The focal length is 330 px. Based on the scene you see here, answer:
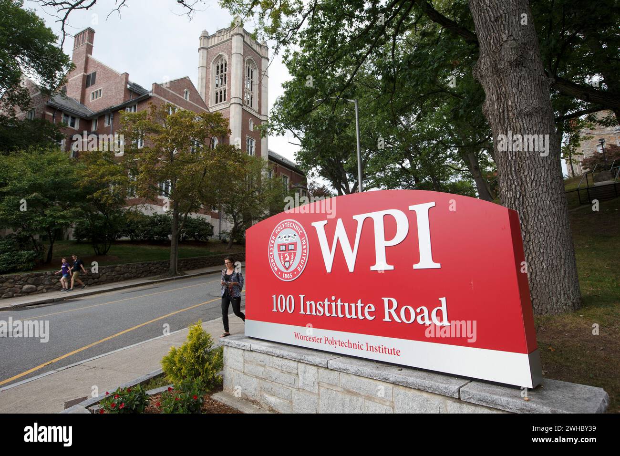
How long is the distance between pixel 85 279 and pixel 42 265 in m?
3.23

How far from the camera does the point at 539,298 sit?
4.92 m

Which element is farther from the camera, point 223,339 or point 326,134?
point 326,134

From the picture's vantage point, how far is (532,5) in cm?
902

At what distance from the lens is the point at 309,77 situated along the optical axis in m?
9.55

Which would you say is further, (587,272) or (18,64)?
(18,64)

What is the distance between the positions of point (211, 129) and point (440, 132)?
13870mm

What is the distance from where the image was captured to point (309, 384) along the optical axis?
3369 mm

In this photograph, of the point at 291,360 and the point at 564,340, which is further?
the point at 564,340

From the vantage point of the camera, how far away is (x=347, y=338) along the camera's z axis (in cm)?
330

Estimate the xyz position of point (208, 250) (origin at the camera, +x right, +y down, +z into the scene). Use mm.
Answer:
(-9301, 2069, 29797)

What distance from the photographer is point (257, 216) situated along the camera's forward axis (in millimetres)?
31656

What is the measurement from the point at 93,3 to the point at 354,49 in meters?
6.35

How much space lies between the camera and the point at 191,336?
4.68 meters

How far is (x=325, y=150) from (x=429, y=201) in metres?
9.66

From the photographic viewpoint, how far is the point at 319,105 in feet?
33.2

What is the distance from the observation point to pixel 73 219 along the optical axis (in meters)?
17.4

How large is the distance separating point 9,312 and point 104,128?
104 ft

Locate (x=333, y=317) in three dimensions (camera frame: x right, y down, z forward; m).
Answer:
(0.25, 0.94, 3.45)

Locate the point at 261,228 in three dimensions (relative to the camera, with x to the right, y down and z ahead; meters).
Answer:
(-0.67, 0.01, 4.46)

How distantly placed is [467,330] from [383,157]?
1848 cm
